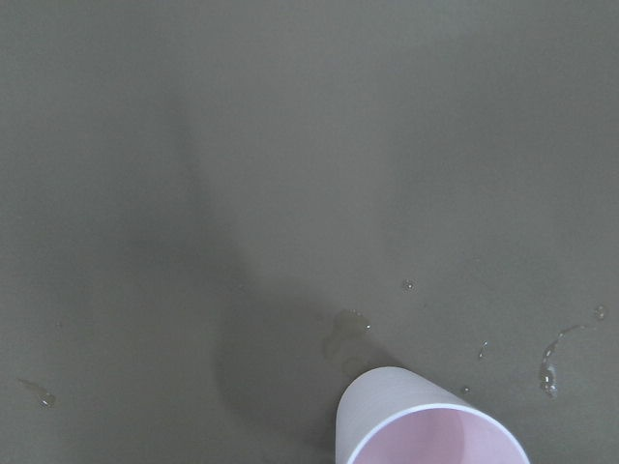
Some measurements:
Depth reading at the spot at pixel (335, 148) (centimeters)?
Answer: 25.2 cm
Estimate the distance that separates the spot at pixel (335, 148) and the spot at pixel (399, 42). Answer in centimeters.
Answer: 7.1 cm
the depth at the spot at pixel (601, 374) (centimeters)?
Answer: 26.2 cm
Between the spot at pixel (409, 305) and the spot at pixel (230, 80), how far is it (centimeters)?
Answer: 16.0 cm
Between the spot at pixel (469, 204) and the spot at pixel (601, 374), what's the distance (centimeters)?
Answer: 12.7 cm
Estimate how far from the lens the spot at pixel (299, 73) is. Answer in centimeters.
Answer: 25.1 cm
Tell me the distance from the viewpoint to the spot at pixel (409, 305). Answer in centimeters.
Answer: 25.5 cm
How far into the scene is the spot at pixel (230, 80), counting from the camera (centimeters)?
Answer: 24.8 cm
